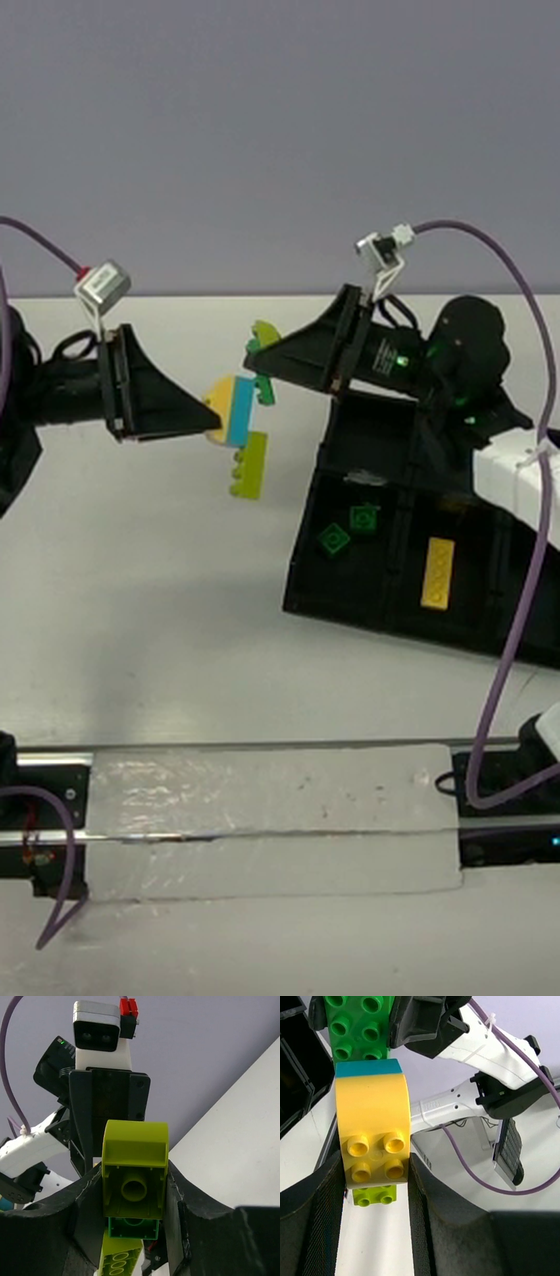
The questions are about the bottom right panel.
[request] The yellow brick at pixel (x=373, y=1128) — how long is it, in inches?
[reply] 2
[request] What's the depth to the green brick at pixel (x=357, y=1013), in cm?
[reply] 13
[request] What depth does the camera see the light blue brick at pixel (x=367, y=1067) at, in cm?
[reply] 13
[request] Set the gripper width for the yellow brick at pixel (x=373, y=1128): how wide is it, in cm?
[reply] 3
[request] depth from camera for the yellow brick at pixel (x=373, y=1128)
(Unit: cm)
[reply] 12
